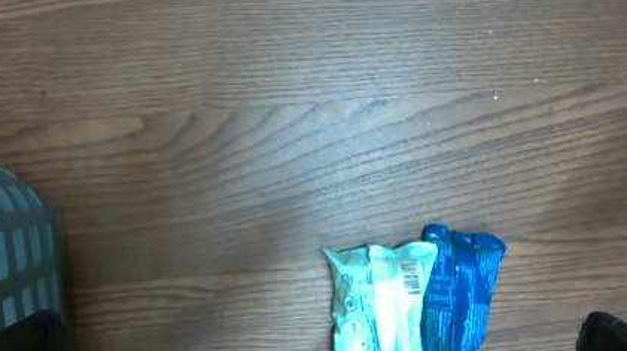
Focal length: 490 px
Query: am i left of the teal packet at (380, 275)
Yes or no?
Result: Yes.
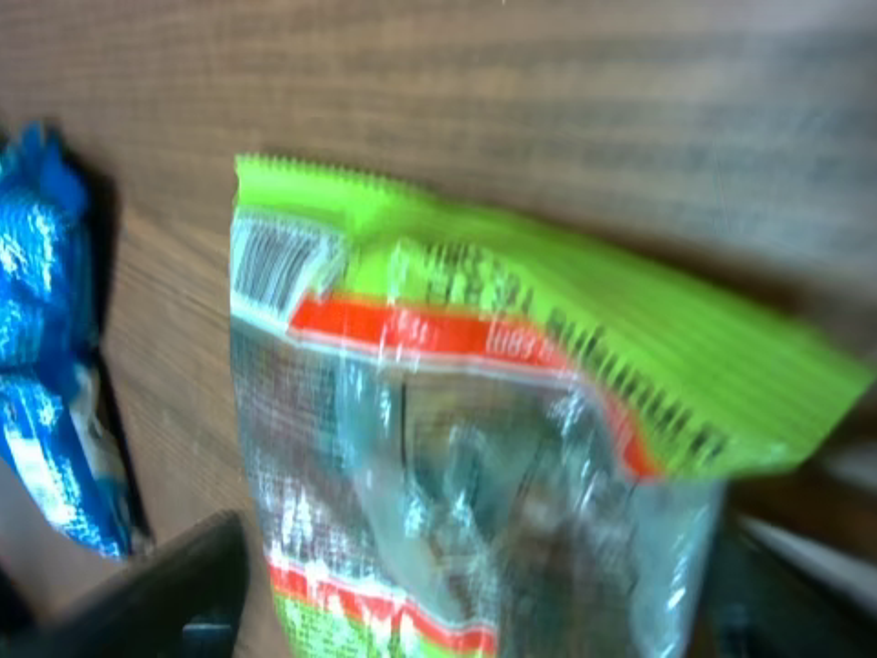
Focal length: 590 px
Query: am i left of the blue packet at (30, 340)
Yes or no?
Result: No.
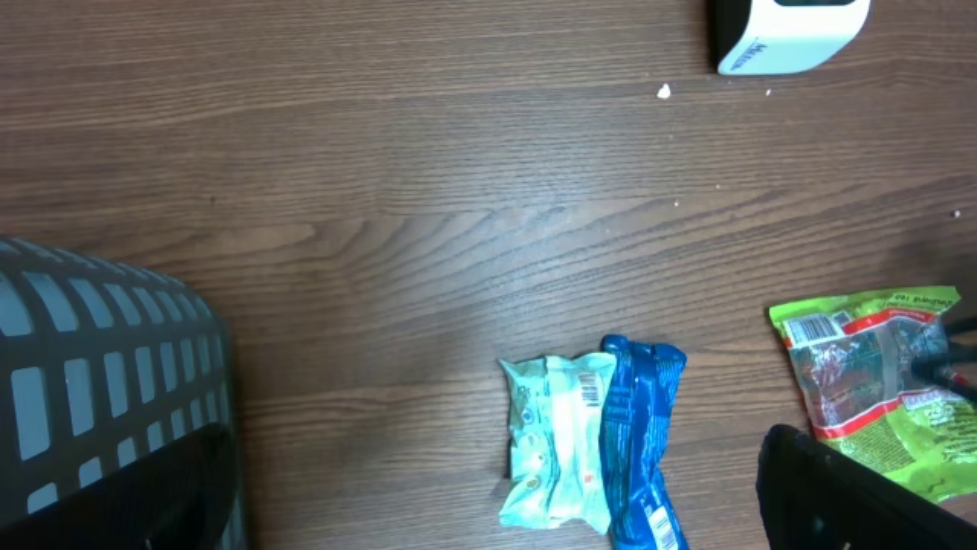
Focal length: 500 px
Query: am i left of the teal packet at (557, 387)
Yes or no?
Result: Yes.
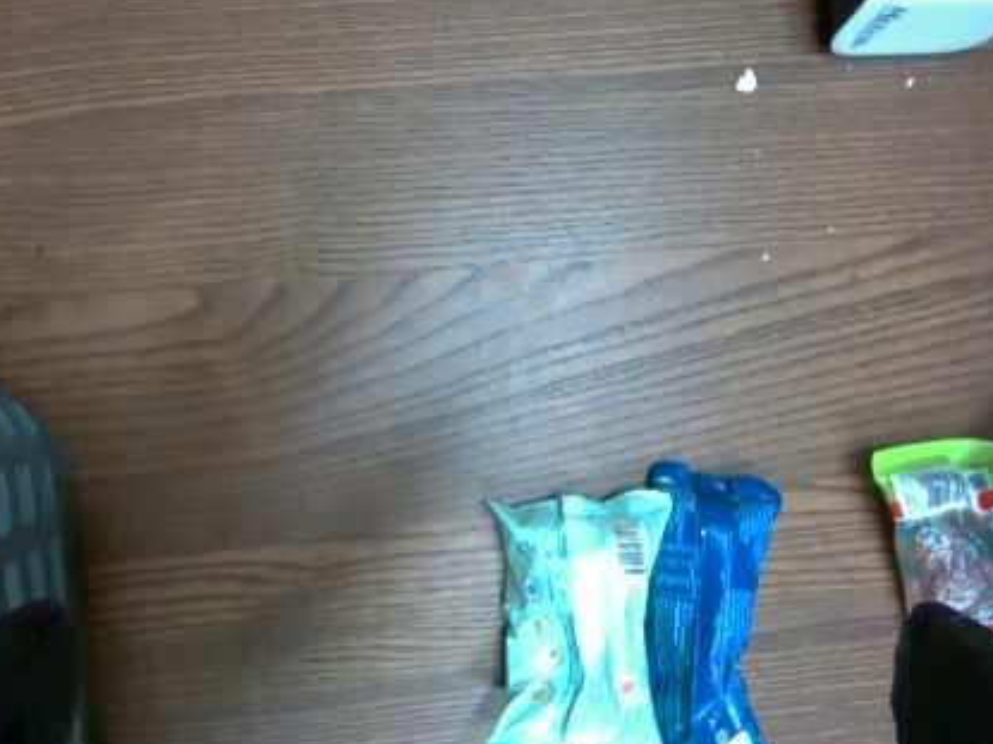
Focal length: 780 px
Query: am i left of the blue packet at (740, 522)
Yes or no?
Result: Yes.
